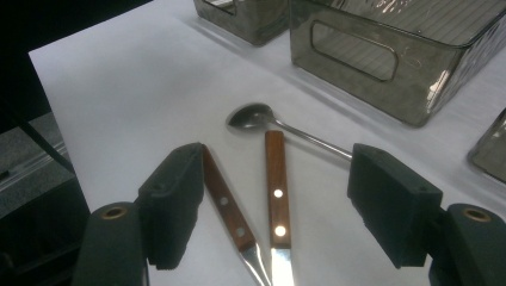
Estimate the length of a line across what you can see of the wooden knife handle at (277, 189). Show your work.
True size ≈ 1.4 cm
Edges: (267, 190), (286, 189)
Size in pixels = √((286 - 267)² + (190 - 189)²) = 19 px
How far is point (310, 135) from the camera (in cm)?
22.2
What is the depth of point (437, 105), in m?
0.20
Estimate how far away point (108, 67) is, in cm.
34.7
